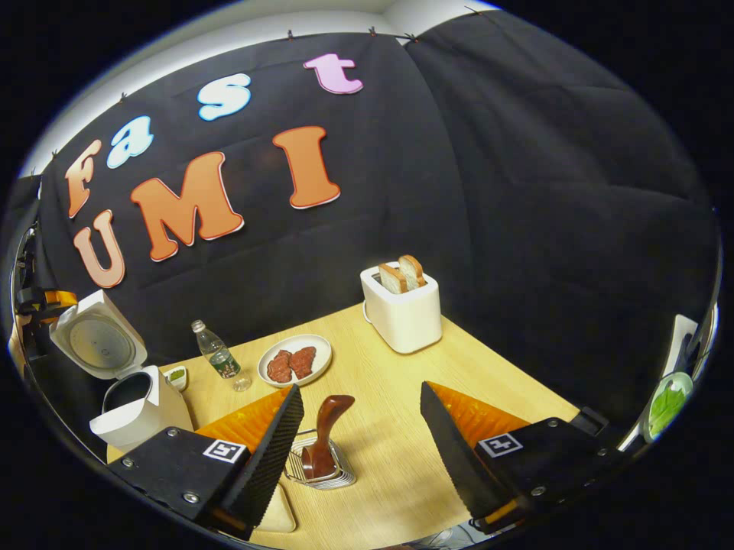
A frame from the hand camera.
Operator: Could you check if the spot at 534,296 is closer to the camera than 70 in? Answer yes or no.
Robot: yes
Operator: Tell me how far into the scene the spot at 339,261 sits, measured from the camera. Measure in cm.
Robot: ~82.4 cm
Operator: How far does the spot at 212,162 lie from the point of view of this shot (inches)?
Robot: ~22.6 in
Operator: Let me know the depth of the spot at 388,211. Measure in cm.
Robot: ~82.6 cm
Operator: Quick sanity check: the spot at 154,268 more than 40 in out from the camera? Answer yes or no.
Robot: no
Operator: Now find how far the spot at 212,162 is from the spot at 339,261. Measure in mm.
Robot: ~573 mm
